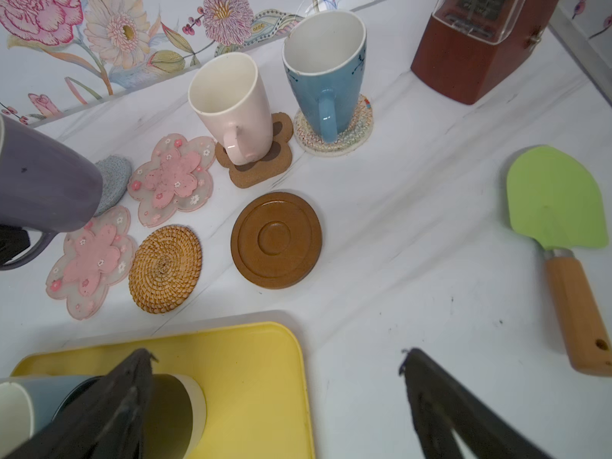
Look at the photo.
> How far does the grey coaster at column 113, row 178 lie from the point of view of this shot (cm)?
About 38.2 cm
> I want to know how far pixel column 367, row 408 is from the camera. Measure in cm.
About 24.3 cm
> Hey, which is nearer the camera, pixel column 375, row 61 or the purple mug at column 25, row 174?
The purple mug at column 25, row 174
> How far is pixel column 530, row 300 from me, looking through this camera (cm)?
About 25.1 cm
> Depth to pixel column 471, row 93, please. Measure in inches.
About 12.2 in
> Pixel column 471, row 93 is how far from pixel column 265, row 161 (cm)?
About 25.1 cm
